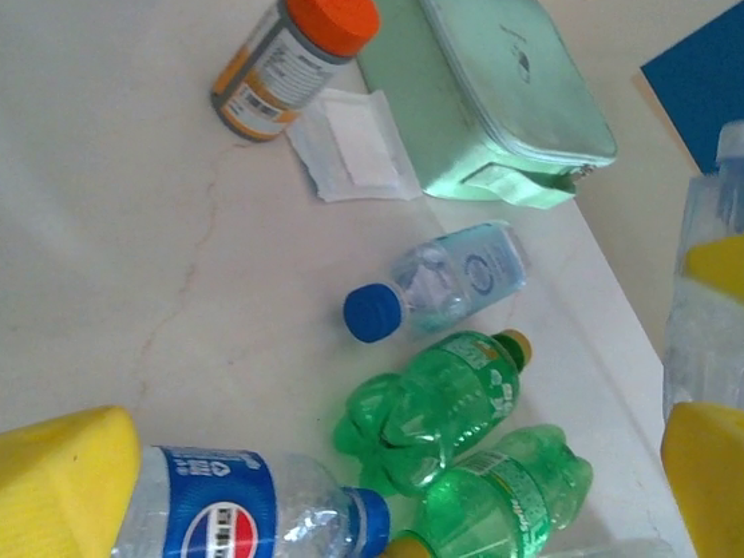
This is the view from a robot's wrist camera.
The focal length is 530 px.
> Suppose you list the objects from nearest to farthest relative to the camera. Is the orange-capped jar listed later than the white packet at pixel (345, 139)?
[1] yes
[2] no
[2]
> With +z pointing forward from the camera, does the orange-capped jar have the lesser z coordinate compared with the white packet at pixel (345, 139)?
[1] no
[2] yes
[2]
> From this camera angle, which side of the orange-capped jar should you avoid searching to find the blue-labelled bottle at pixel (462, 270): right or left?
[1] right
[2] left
[2]
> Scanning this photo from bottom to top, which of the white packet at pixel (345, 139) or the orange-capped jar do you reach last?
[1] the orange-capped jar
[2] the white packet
[1]
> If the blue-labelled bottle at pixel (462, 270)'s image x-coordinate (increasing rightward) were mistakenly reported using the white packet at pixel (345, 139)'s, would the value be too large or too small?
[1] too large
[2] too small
[2]
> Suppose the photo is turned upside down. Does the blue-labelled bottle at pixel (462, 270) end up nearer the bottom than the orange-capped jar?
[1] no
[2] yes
[1]
